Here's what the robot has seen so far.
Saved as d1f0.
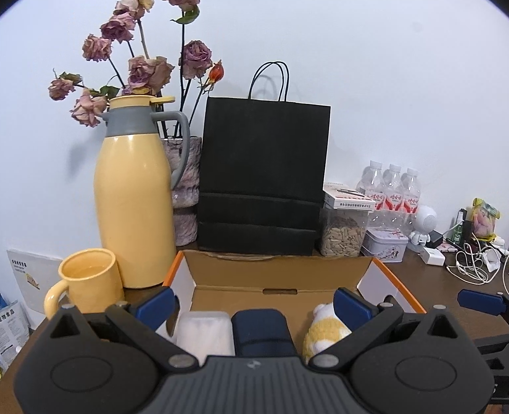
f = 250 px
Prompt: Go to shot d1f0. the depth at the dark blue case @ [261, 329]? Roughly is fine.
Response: 271 mm

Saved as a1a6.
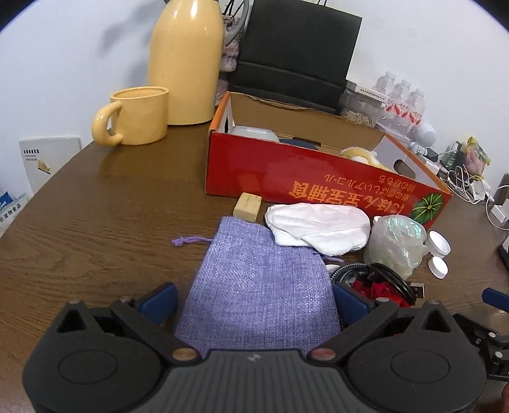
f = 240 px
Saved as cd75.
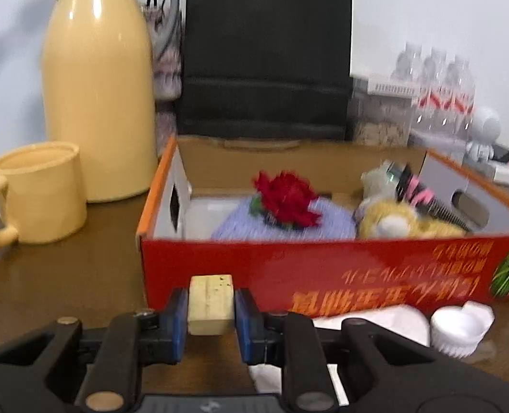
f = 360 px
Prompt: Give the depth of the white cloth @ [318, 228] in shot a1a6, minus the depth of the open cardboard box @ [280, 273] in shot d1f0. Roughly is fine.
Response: -179 mm

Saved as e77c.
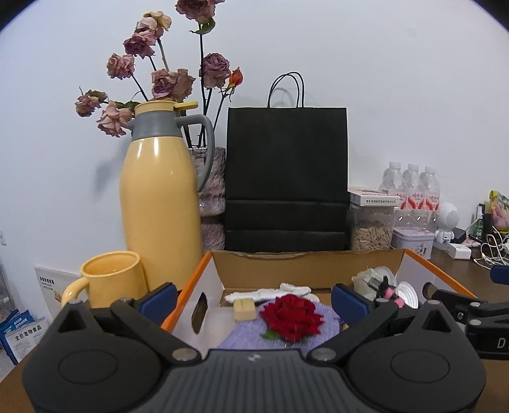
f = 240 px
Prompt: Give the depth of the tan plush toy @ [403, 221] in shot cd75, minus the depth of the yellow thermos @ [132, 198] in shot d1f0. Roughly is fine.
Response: -73 mm

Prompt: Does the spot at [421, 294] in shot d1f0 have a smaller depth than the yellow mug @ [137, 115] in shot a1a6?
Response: no

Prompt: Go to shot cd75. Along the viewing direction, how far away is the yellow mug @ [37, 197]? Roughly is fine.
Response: 283 mm

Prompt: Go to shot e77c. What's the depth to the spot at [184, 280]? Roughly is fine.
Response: 374 mm

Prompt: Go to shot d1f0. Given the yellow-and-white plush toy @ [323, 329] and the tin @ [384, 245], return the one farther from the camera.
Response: the tin

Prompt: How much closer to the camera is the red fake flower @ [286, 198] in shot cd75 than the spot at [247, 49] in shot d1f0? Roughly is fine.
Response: 246 mm

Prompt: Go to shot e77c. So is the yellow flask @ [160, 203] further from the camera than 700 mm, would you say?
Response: no

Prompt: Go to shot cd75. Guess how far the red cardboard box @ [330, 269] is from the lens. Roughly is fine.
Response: 206 mm

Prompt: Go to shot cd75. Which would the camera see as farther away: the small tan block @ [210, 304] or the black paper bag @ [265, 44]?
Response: the black paper bag

